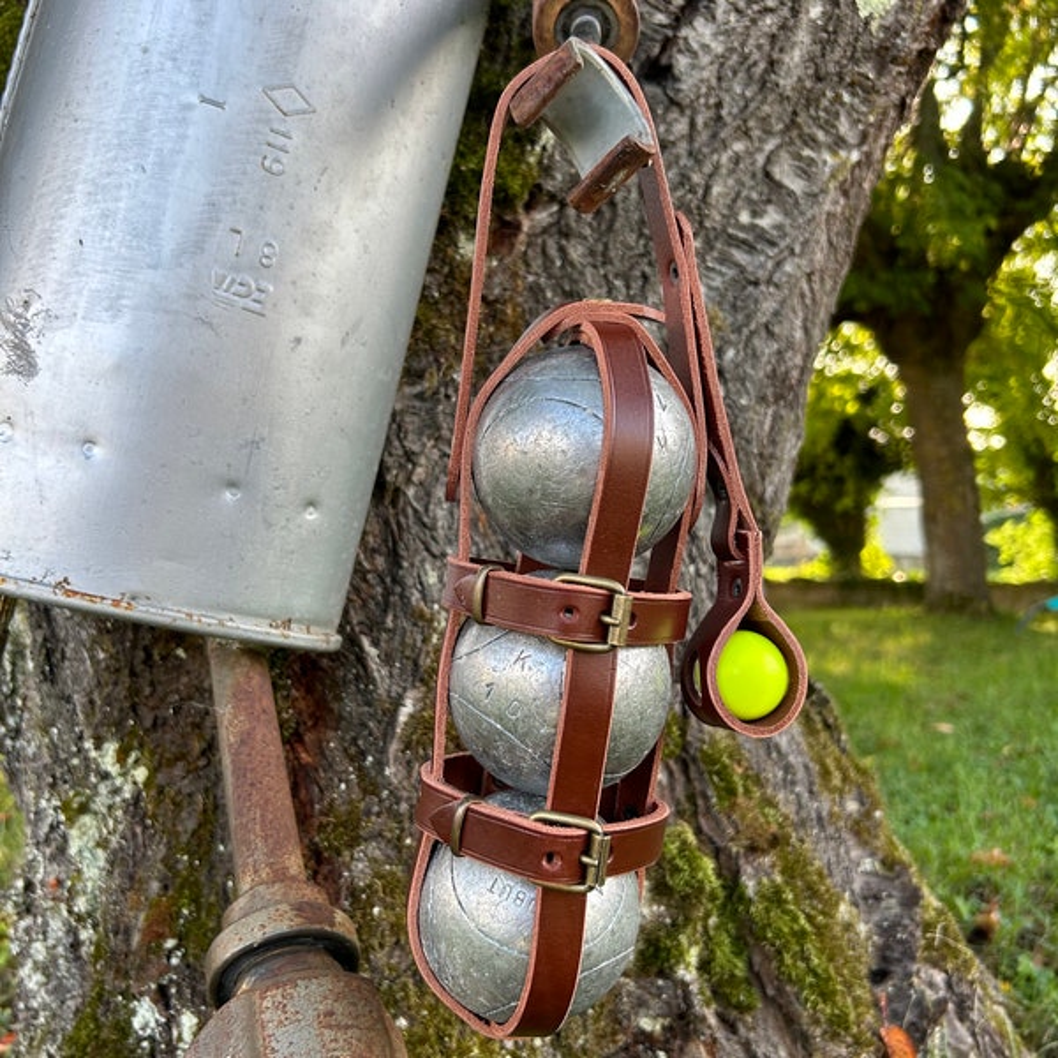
Is it the case that the brass buckle near (586, 857) is closer to the camera than the spot at (71, 722)? (yes/no)

Yes.

whether the silver metal ball near (505, 923) is farther from the viewer than the spot at (328, 22)
(yes/no)

No.

Report the depth value at the leather boule holder. (in centimetres) Roughly is fine.

~55 centimeters.

How far back from the lens is the spot at (859, 64)? (in centimetres) Roughly is fine.

~83 centimeters.

At what distance from the camera does the spot at (145, 413) appear? (in centimetres) Roughly is fine.

~64 centimeters.

How far is it from the leather boule holder near (600, 577) over to the brass buckle near (586, 857)? (in centimetres) Roughly is fine.

~9 centimeters.

Measure the silver metal ball near (505, 923) to the spot at (71, 722), straight line. (in centimetres) Roughly is fine.

~35 centimeters.

How far apart, point to point, are the spot at (328, 22) and the spot at (859, 64)? (in centimetres) Roughly is fine.

~30 centimeters.

